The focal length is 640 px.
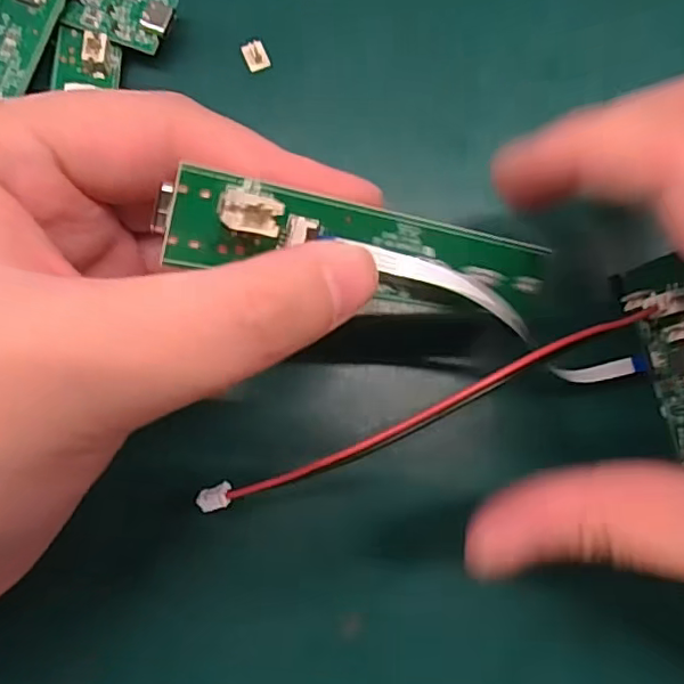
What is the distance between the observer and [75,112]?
107mm

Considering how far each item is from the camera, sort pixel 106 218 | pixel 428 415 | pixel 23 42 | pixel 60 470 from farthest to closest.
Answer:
pixel 23 42 > pixel 428 415 > pixel 106 218 > pixel 60 470

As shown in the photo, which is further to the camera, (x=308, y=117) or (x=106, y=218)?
(x=308, y=117)

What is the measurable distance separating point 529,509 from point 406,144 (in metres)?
0.110

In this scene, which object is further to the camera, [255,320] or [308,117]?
[308,117]

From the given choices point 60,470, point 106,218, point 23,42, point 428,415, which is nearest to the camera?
point 60,470

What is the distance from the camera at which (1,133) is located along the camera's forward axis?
102 millimetres

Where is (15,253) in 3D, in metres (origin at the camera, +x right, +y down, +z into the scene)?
(-0.050, -0.014, 0.099)

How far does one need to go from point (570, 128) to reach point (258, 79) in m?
0.098

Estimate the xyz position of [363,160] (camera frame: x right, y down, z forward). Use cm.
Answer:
(0.6, -5.2, 18.2)

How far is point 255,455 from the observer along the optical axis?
6.92 inches

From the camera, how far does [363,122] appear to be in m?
0.186

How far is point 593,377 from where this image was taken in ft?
0.537

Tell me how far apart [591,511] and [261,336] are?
0.242 feet

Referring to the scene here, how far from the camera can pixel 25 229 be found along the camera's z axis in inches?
4.04

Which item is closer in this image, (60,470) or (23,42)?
(60,470)

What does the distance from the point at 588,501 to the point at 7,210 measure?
116 mm

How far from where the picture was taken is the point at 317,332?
0.109 meters

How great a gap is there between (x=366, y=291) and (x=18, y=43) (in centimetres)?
12.7

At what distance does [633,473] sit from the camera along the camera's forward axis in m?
0.124

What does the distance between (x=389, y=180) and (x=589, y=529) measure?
107 mm

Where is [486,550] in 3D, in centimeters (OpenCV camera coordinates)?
(2.8, 4.1, 12.6)

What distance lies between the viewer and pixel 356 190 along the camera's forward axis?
0.395 ft
